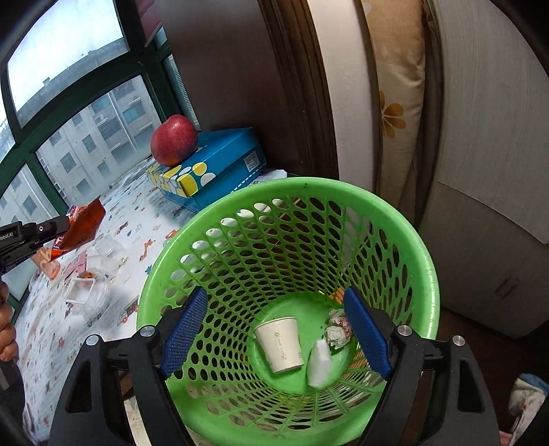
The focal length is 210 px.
What's the depth to the spot at pixel <202, 166>?
284mm
When you look at this picture and think about how far things are from the camera, which would you say is nearer, the spot at pixel <254, 138> or the spot at pixel <203, 243>?
the spot at pixel <203, 243>
If I'm looking through this camera, how far away is the spot at pixel <363, 326>?
85mm
depth of the spot at pixel <131, 155>
723mm
How far is the spot at pixel <131, 155> to the spot at pixel <203, 243>?
797mm
how far apart the spot at pixel <195, 268> and the spot at pixel <202, 166>
145mm
Depth ordering question: the spot at pixel <195, 268> in front of the spot at pixel <368, 226> relative to the camera?
no
